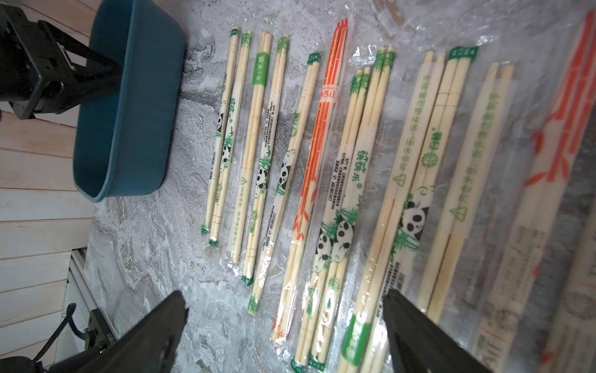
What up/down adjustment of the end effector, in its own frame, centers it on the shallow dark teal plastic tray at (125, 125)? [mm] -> 41 mm up.
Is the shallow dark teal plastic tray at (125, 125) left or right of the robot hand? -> Left.
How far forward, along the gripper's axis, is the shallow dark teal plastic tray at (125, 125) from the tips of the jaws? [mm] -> 164 mm.
